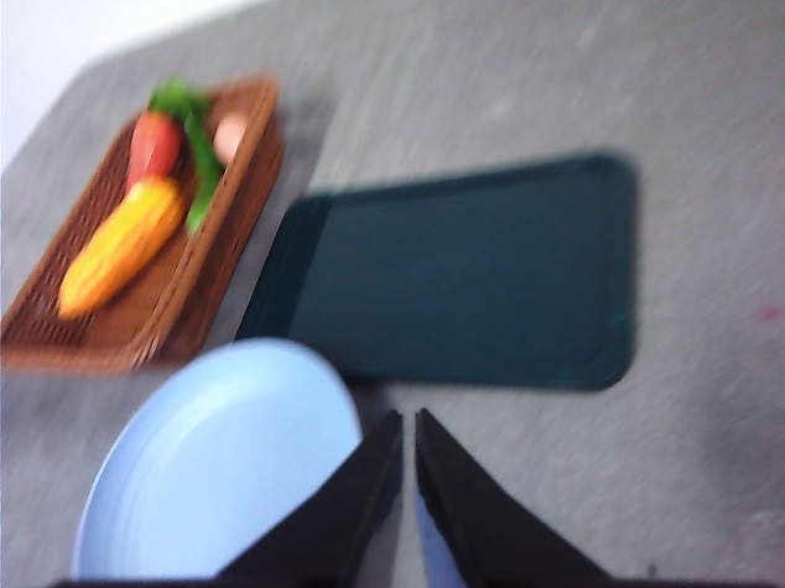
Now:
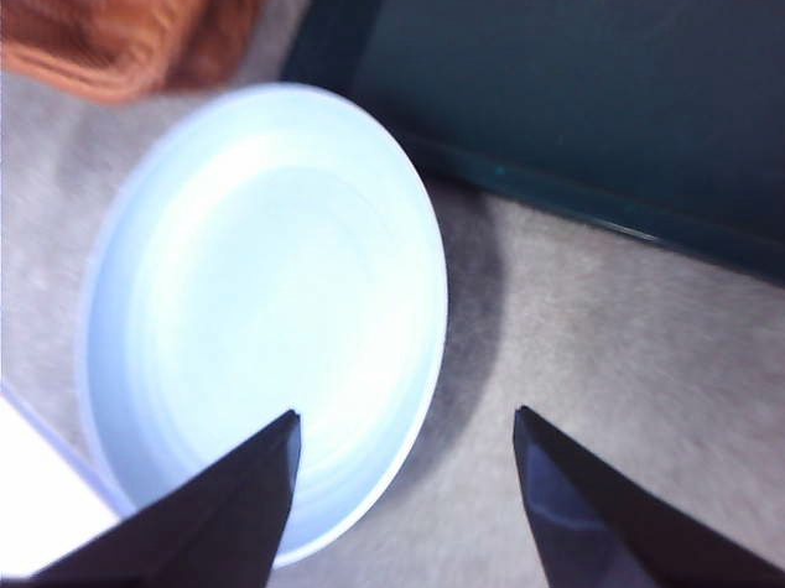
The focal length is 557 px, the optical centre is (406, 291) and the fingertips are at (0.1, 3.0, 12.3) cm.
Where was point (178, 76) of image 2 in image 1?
[164, 352]
